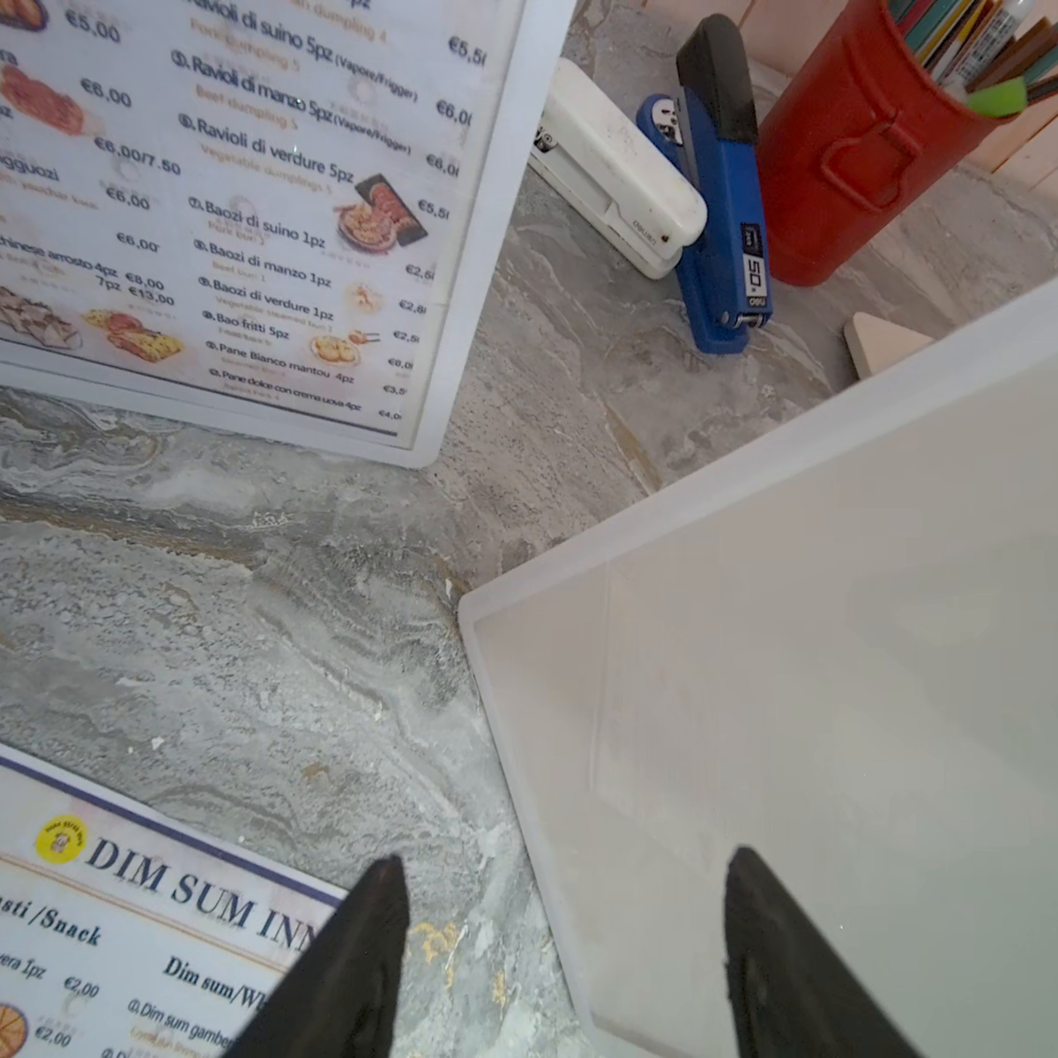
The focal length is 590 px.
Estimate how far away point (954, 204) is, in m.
0.446
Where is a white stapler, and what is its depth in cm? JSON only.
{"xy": [599, 160], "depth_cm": 28.5}
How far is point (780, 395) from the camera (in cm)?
33.6
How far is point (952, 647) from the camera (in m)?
0.108
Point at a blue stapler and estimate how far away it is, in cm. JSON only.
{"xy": [699, 126], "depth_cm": 30.5}
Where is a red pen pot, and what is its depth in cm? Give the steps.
Location: (864, 130)
Endpoints: (785, 91), (900, 212)
Apparent span = √((900 - 785)² + (212 - 91)²) = 167 px
True span ≈ 8.1 cm
Distance from the camera = focal length × true span / apparent span = 590 × 8.1 / 167 = 28.6 cm
